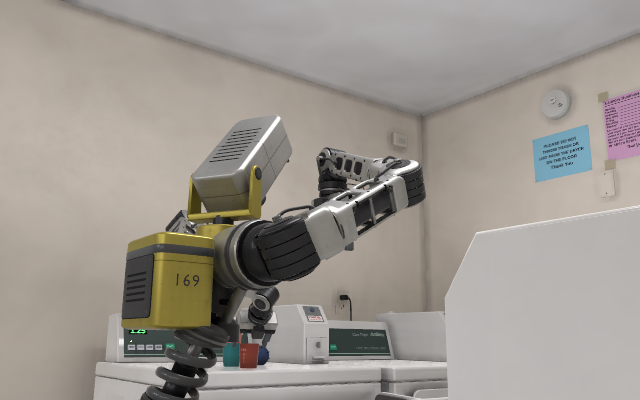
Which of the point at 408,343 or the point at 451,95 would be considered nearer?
the point at 408,343

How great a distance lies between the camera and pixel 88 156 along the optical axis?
7.558ft

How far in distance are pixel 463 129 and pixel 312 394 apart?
1941mm

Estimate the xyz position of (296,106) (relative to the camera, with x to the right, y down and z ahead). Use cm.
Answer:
(-11.6, -46.2, 296.6)

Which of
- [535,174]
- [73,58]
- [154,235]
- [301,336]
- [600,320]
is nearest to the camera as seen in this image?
[600,320]

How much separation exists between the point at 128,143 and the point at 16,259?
611 millimetres

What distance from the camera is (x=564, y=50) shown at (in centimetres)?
270.2

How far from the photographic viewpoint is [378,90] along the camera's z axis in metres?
3.157

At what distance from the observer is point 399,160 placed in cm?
115.9

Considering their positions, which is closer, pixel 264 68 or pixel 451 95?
pixel 264 68

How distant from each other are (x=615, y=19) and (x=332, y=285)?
1684 millimetres

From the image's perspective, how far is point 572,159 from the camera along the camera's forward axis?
2699mm

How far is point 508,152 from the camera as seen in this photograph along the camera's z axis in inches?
117.54

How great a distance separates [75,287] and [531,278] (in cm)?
196.2

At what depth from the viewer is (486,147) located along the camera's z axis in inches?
122.05

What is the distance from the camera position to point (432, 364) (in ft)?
7.213

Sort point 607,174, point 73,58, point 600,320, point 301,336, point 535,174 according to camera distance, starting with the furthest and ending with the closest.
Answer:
point 535,174, point 607,174, point 73,58, point 301,336, point 600,320

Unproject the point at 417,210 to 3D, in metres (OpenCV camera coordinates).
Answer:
(0.546, 0.059, 3.361)

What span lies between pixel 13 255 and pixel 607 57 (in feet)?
8.299

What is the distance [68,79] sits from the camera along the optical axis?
7.576 ft

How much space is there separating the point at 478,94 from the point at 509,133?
319 mm

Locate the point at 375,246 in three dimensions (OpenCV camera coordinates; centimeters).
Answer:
(28.9, 24.2, 312.1)

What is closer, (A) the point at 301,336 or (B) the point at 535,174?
(A) the point at 301,336
